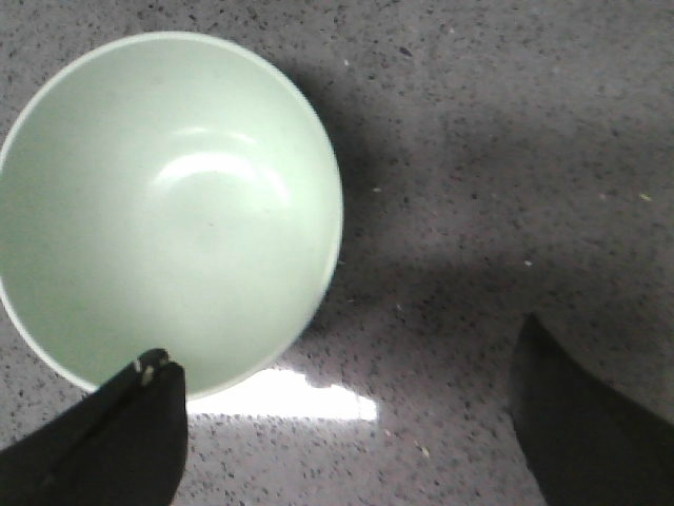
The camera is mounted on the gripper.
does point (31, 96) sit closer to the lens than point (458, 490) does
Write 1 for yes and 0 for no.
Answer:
0
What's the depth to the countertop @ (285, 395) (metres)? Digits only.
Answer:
0.236
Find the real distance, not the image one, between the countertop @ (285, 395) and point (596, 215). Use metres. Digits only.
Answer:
0.159
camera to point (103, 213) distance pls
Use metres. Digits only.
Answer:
0.241
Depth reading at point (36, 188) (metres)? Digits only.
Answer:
0.212
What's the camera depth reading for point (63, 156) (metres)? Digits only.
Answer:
0.218
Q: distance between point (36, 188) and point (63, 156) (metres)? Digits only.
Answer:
0.017
